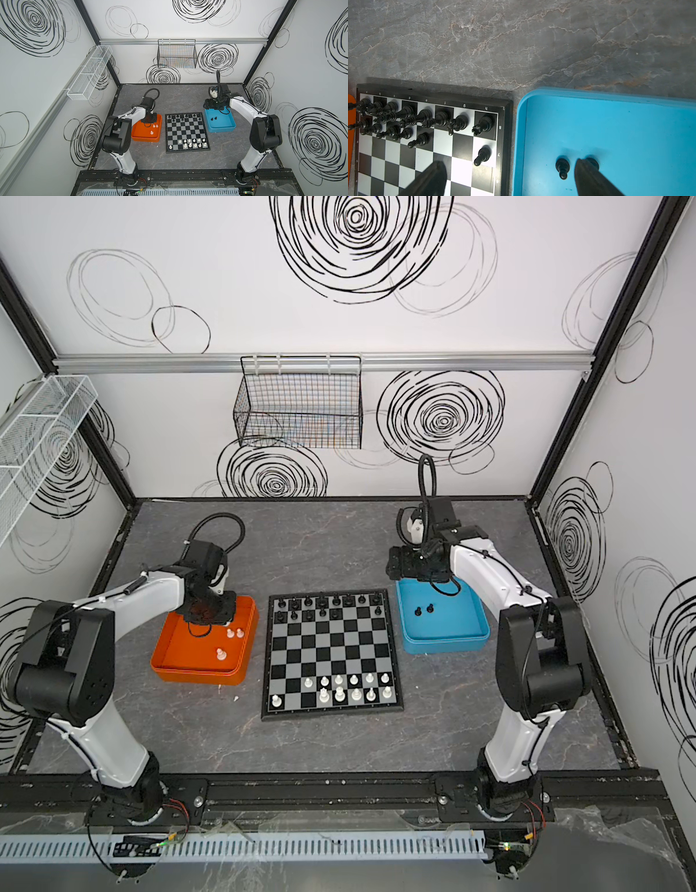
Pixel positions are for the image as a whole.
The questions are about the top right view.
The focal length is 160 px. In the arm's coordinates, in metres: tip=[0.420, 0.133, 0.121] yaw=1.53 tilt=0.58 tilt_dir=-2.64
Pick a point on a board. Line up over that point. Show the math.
Board: pixel (460, 181)
Spot straight below the gripper: (535, 123)
Error right in the image ~ -0.099 m
Error up in the image ~ -0.077 m
Image right, in the arm's axes = (cos(yaw), sin(yaw)) = (cos(1.53), sin(1.53)) = (0.041, 0.999)
Image up, in the arm's axes = (-sin(yaw), cos(yaw)) = (-0.999, 0.041)
Move = error right * image right + error up * image up = -0.099 * (0.041, 0.999) + (-0.077) * (-0.999, 0.041) = (0.073, -0.102) m
Target = tip + move = (0.420, 0.133) + (0.073, -0.102) = (0.493, 0.031) m
Length of the move = sqrt(0.073**2 + (-0.102)**2) = 0.125 m
Lined up before moving (within 0.02 m)? 0.125 >= 0.02, so no
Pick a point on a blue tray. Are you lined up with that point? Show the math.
Blue tray: pixel (631, 133)
Spot straight below the gripper: (535, 123)
Error right in the image ~ 0.100 m
Error up in the image ~ -0.003 m
Image right, in the arm's axes = (cos(yaw), sin(yaw)) = (cos(1.53), sin(1.53)) = (0.041, 0.999)
Image up, in the arm's axes = (-sin(yaw), cos(yaw)) = (-0.999, 0.041)
Move = error right * image right + error up * image up = 0.100 * (0.041, 0.999) + (-0.003) * (-0.999, 0.041) = (0.007, 0.100) m
Target = tip + move = (0.420, 0.133) + (0.007, 0.100) = (0.427, 0.233) m
Length of the move = sqrt(0.007**2 + 0.100**2) = 0.100 m
Lined up (within 0.02 m)? 0.100 >= 0.02, so no
